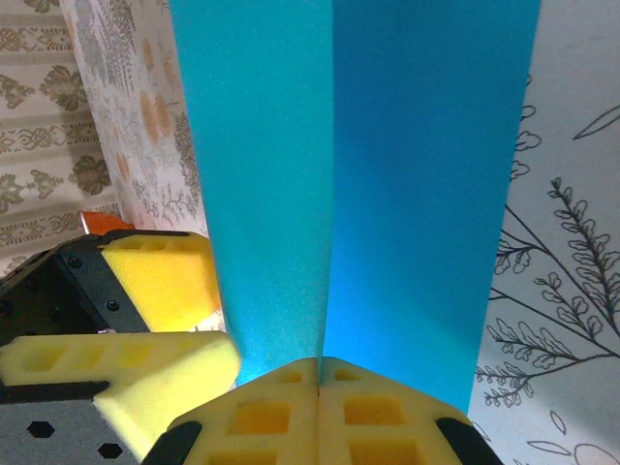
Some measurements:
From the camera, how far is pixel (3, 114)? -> Approximately 568 mm.
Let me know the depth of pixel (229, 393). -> 73 mm.
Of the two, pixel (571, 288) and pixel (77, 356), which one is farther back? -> I think pixel (77, 356).
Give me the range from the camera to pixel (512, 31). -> 65 mm or so.
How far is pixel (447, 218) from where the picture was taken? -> The camera is 83 mm from pixel (447, 218).
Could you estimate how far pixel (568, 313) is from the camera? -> Roughly 72 mm from the viewpoint.
